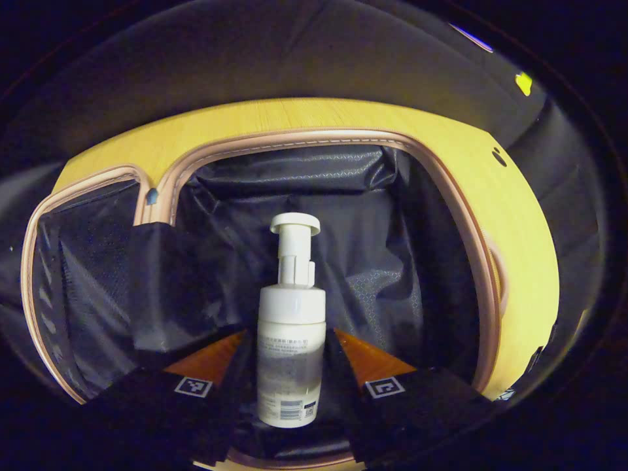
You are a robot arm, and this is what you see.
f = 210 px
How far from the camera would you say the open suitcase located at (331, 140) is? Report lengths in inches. 6.2 in
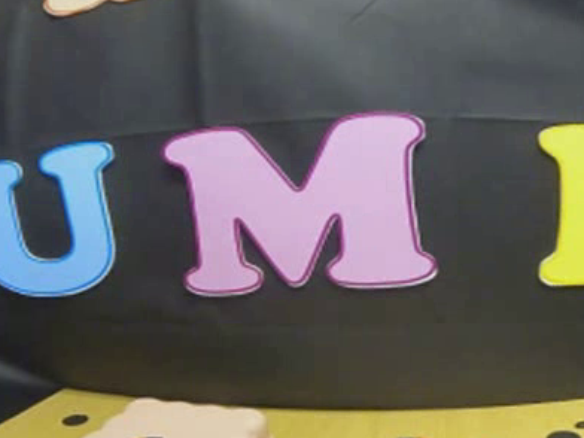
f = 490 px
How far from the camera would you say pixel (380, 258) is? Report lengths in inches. 26.1 in
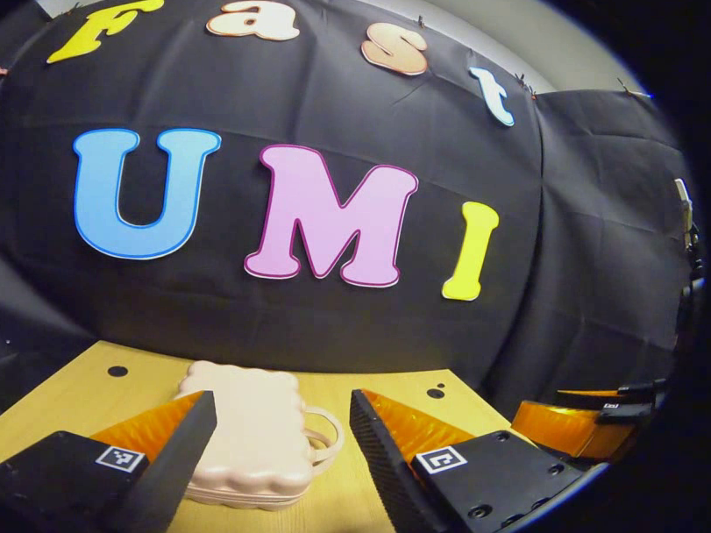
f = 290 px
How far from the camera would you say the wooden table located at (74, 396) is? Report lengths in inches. 10.5 in
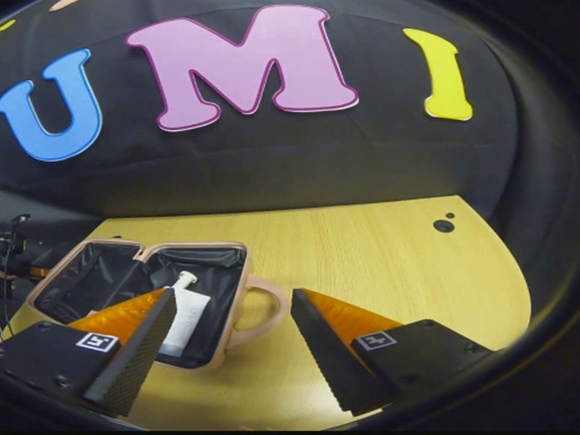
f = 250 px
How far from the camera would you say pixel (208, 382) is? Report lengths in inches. 9.6 in
